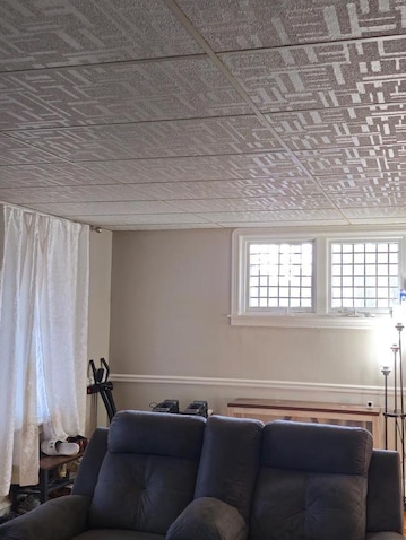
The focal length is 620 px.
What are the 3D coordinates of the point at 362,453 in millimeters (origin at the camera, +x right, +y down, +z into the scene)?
(851, 978, 3258)

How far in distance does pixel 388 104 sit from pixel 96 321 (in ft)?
14.6

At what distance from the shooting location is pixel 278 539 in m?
3.20

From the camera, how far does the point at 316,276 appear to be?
5.81 meters

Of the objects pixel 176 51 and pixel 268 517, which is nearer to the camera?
pixel 176 51

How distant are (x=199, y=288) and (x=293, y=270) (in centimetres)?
95

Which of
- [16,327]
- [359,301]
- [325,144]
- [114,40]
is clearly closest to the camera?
[114,40]

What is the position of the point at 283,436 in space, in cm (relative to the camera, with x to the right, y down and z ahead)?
(45, 92, 341)

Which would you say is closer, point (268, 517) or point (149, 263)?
point (268, 517)

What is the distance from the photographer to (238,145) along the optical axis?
290 centimetres

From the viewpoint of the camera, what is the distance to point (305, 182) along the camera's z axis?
3.75 m

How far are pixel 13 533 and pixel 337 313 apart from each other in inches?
139

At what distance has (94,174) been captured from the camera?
3636 millimetres

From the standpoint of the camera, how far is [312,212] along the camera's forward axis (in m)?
4.99

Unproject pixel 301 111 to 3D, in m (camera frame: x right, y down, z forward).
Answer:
(0.38, -0.62, 2.37)

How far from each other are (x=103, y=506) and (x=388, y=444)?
292cm

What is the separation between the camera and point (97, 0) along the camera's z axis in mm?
1564

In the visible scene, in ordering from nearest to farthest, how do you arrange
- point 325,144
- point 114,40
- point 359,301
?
point 114,40
point 325,144
point 359,301

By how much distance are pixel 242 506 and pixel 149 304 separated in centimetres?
322

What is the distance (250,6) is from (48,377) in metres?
4.16

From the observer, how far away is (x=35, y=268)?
4975 mm

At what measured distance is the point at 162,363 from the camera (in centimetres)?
622

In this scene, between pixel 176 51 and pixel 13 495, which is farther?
pixel 13 495
